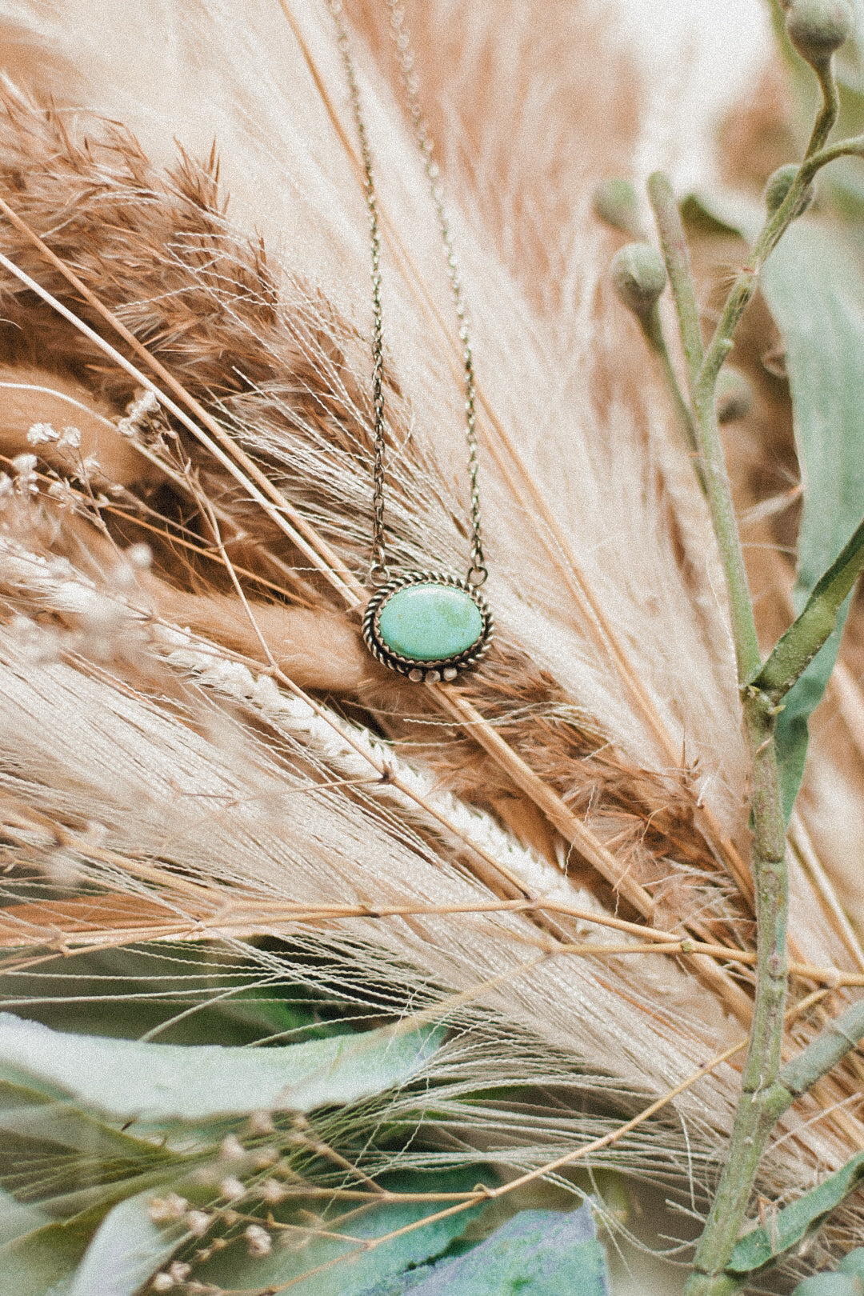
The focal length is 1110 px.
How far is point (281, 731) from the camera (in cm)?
16.2
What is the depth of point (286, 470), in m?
0.181
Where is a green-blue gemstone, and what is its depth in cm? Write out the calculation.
Position in the image: (430, 622)
Endpoints: (378, 622), (482, 621)
Size in the image = √((482 − 378)² + (622 − 621)²) = 104 px
Actual size ≈ 1.5 cm
Distance = focal length × actual size / size in the image = 1110 × 1.5 / 104 = 16.0 cm
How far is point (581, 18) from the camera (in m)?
0.223
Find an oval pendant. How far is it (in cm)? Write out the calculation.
Position in the image: (428, 625)
Endpoints: (363, 624), (491, 627)
Size in the image = √((491 − 363)² + (627 − 624)²) = 128 px
Actual size ≈ 1.9 cm
Distance = focal length × actual size / size in the image = 1110 × 1.9 / 128 = 16.5 cm
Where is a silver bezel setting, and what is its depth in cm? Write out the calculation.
Position in the image: (414, 662)
Endpoints: (363, 618), (491, 641)
Size in the image = √((491 − 363)² + (641 − 618)²) = 130 px
Actual size ≈ 2.0 cm
Distance = focal length × actual size / size in the image = 1110 × 2.0 / 130 = 17.1 cm
